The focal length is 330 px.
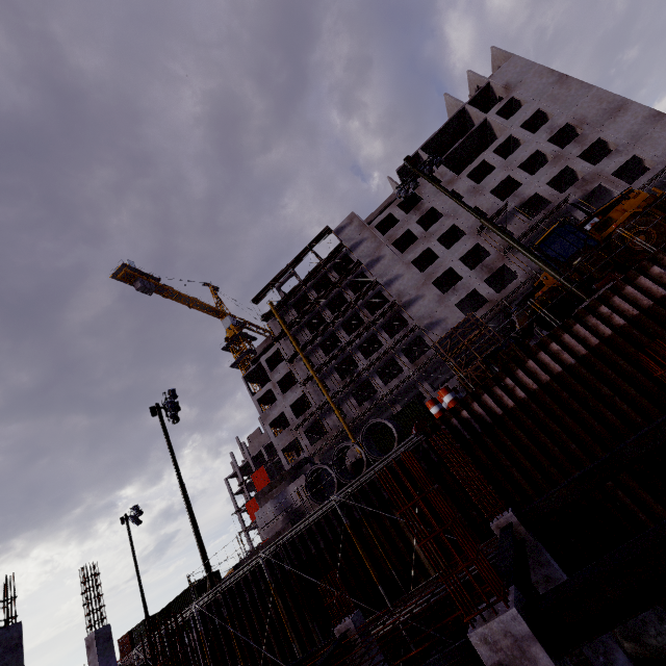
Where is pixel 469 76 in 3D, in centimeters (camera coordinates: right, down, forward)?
(1892, -3546, 4603)

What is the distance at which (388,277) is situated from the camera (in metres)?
42.7

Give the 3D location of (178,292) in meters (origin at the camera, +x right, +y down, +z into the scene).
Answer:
(-28.02, -7.26, 60.38)

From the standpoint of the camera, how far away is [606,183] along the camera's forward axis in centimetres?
3416

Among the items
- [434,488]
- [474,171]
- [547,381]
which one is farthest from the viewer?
[474,171]

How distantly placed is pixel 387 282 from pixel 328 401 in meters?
16.7

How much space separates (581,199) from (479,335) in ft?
105

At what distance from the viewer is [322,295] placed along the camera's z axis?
44969 millimetres

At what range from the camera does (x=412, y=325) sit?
39531 mm

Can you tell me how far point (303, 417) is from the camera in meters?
42.9

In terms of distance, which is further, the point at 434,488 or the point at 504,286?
the point at 504,286

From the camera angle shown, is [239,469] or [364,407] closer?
[364,407]

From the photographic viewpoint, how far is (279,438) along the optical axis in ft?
143

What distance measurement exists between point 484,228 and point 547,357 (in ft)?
101

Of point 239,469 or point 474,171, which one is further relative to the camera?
point 239,469

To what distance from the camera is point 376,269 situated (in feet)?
144

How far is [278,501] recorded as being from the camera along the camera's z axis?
18906 mm

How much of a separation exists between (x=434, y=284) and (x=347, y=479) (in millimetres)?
32119

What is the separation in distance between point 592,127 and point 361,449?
1735 inches

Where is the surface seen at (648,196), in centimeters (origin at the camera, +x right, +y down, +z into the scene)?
(1343, -582, 1416)

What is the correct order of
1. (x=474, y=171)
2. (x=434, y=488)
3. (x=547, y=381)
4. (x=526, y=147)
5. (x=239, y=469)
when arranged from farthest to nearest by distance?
(x=239, y=469) > (x=474, y=171) > (x=526, y=147) > (x=547, y=381) > (x=434, y=488)

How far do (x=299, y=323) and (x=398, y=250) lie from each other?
16563 millimetres

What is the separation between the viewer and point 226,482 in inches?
2940
